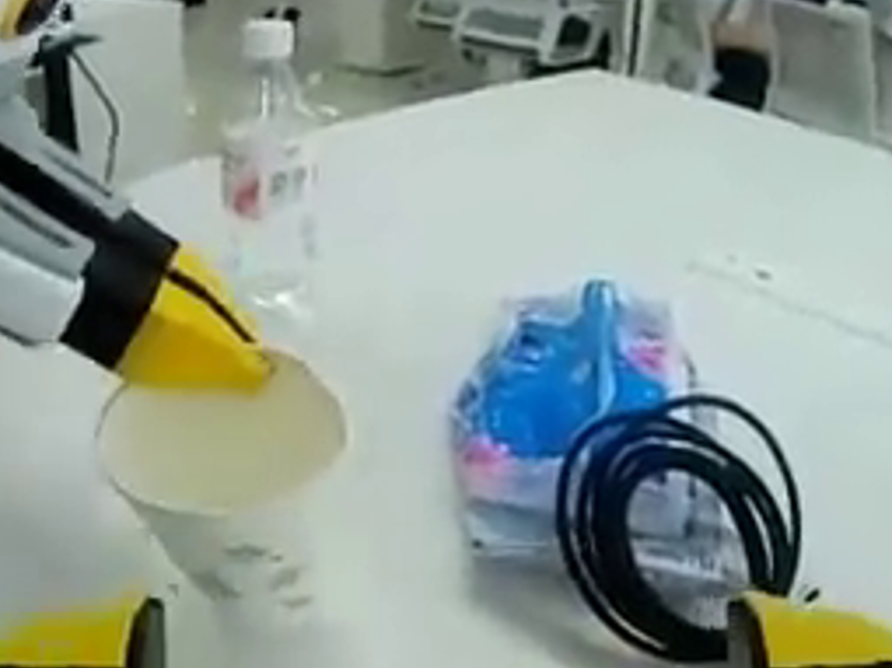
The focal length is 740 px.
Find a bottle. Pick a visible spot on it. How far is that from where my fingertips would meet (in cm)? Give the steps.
Where the fingertips would meet: at (506, 592), depth ≈ 12.8 cm
Bottle: at (271, 131), depth ≈ 41.6 cm
Forward = object depth − fingertip depth = 41.6 − 12.8 = 28.8 cm
Right of the fingertips ≈ -11.3 cm
Down from the fingertips ≈ -14.9 cm
Distance = √(forward² + right² + down²) = √(28.8² + (-11.3)² + (-14.9)²) = 34.3 cm
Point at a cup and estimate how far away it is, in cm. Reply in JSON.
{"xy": [215, 470], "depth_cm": 19.5}
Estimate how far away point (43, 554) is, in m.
0.272
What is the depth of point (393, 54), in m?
4.264
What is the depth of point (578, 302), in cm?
41.5
